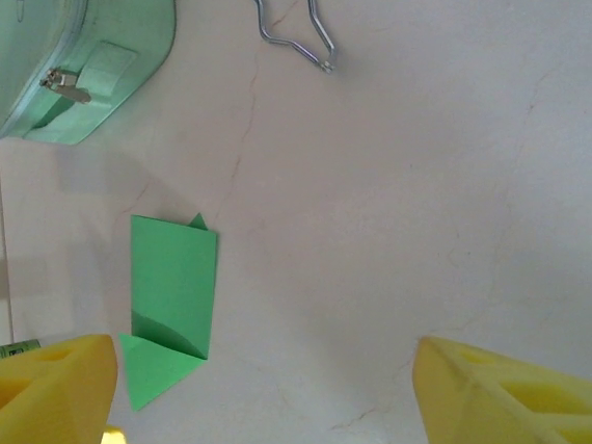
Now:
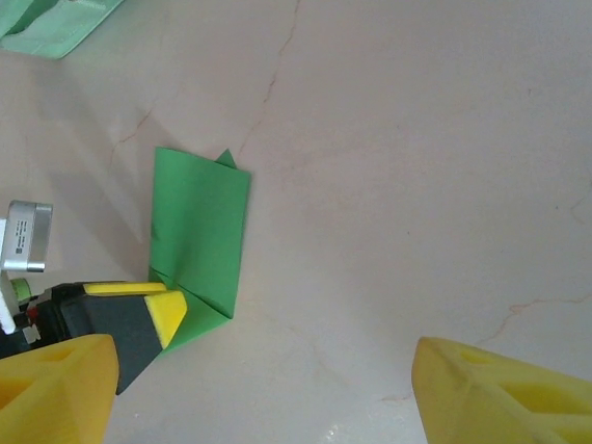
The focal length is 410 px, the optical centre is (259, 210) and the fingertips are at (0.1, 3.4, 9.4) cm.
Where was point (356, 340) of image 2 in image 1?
[308, 373]
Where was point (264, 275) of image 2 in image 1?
[231, 319]
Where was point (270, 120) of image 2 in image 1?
[235, 191]
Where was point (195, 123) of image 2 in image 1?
[178, 194]
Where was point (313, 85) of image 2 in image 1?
[266, 164]
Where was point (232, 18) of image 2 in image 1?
[207, 113]
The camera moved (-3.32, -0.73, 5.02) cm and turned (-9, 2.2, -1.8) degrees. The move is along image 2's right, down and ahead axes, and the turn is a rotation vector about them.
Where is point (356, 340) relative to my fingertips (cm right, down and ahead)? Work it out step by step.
Match in image 1: (308, 373)
Lens distortion: small
Without the rotation = (308, 373) rotated by (9, -2.2, 1.8) degrees = (286, 303)
Shift in x = 286 - 356 = -70 px
Pixels from centre = 286 - 259 = 27 px
Depth = (focal length * move right - pixels from centre * move ahead) / shift = (410 * (-3.32) - 27 * 5.02) / (-70) = (-1361.2 - 135.54) / (-70) = -1496.74 / (-70) = 21.4 cm
Right of the camera = (x - centre x) * depth / focal length = (356 - 259) * 21.4 / 410 = 5.1 cm
Down from the camera = (y - centre y) * depth / focal length = (340 - 210) * 21.4 / 410 = 6.8 cm
Offset = (right, down, depth) - fingertips = (5.1, 6.8, 21.4) - (0.1, 3.4, 9.4) = (5.0, 3.4, 12.0) cm
Would closing now pinch that exact spot? no
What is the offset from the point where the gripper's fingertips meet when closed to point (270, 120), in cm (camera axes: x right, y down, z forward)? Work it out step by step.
Match in image 1: (235, 191)
Lens distortion: small
Without the rotation = (235, 191) rotated by (9, -2.2, 1.8) degrees = (220, 124)
Shift in x = 220 - 270 = -50 px
Pixels from centre = 220 - 259 = -39 px
Depth = (focal length * move right - pixels from centre * move ahead) / shift = (410 * (-3.32) - (-39) * 5.02) / (-50) = (-1361.2 - (-195.78)) / (-50) = -1165.42 / (-50) = 23.3 cm
Right of the camera = (x - centre x) * depth / focal length = (270 - 259) * 23.3 / 410 = 0.6 cm
Down from the camera = (y - centre y) * depth / focal length = (120 - 210) * 23.3 / 410 = -5.1 cm
Offset = (right, down, depth) - fingertips = (0.6, -5.1, 23.3) - (0.1, 3.4, 9.4) = (0.5, -8.5, 13.9) cm
Would closing now pinch that exact spot? no
